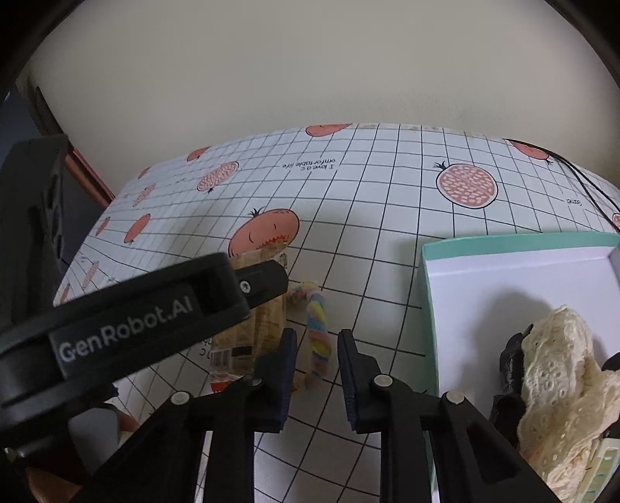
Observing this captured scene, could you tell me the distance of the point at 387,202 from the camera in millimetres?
191

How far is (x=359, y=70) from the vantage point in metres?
0.24

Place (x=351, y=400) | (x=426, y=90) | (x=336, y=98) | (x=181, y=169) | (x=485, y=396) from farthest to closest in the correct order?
(x=181, y=169) > (x=336, y=98) > (x=426, y=90) > (x=485, y=396) > (x=351, y=400)

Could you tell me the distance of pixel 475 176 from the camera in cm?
18.1

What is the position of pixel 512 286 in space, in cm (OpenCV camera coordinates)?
(13.3, 0.9, 11.9)

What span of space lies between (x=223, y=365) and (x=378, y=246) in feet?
0.43

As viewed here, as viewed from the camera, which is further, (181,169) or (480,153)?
(181,169)

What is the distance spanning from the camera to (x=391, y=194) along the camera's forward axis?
0.20m

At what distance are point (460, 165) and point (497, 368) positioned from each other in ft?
0.64

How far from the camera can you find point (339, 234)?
18.7 centimetres

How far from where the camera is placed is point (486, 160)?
0.620 feet

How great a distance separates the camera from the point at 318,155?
10.36 inches

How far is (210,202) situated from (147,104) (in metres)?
0.47

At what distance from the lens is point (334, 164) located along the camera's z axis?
0.24 m

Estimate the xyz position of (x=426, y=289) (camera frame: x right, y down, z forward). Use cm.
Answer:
(5.8, 0.8, 11.4)

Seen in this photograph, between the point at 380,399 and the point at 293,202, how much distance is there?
196 mm

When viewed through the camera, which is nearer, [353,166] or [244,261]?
[244,261]
